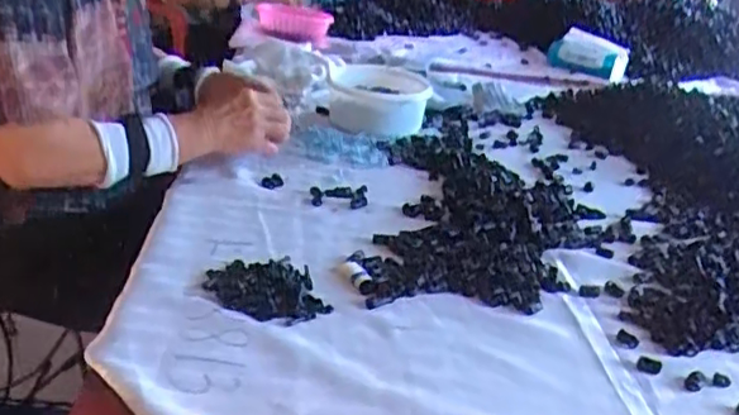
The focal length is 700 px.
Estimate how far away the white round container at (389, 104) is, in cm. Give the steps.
Edge pixels: (331, 97), (431, 97)
True size ≈ 16.1 cm
Size in the image = 431 - 331 = 100 px
Depth = focal length * true size / size in the image = 700 * 16.1 / 100 = 112.7 cm
